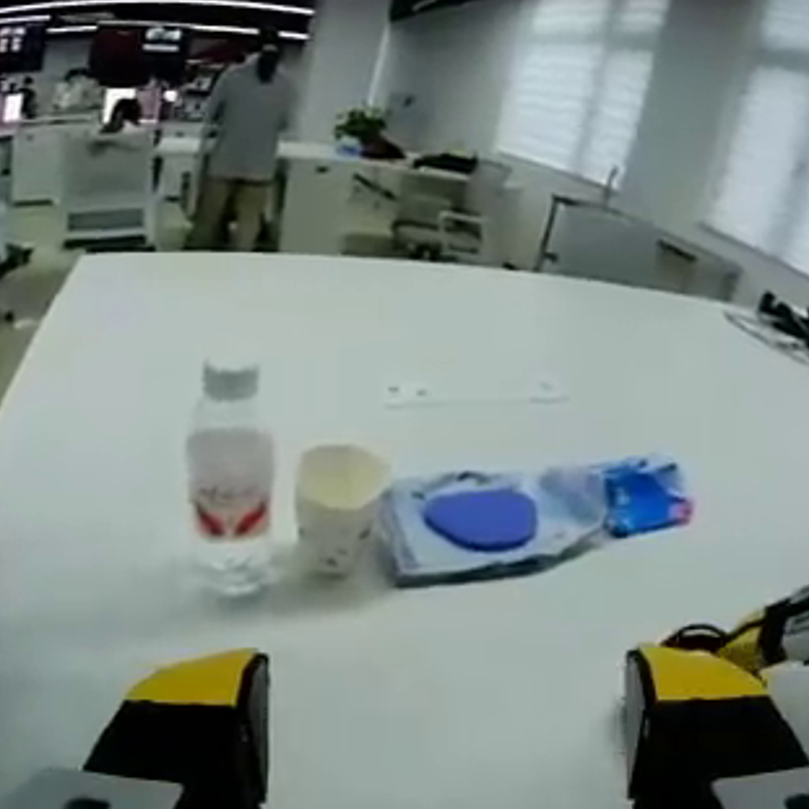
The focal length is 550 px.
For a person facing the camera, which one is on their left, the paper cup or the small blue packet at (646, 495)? The small blue packet
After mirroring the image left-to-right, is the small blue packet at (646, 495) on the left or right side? Left
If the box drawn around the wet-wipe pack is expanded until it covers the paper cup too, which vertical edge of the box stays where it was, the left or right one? Right
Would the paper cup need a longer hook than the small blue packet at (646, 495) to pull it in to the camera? No
